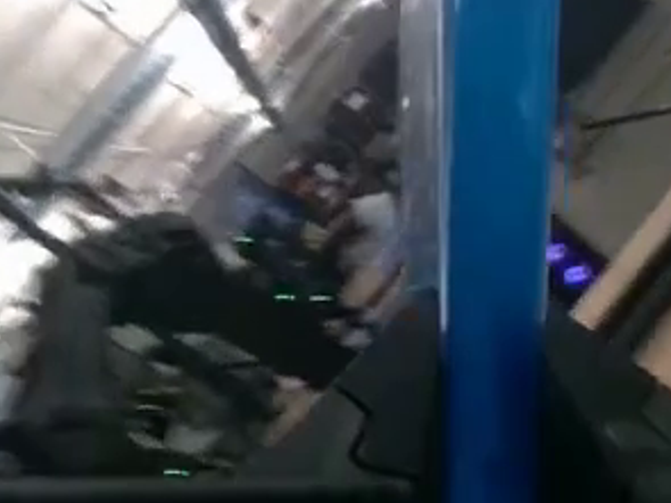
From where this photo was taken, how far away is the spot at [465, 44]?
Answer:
2.9in
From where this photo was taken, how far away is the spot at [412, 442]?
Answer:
2.4in
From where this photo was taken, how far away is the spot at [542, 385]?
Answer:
3.1in
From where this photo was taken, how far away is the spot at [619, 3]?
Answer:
184.4in
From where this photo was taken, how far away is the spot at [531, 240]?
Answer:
3.0in
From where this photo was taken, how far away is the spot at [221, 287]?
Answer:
23.5in
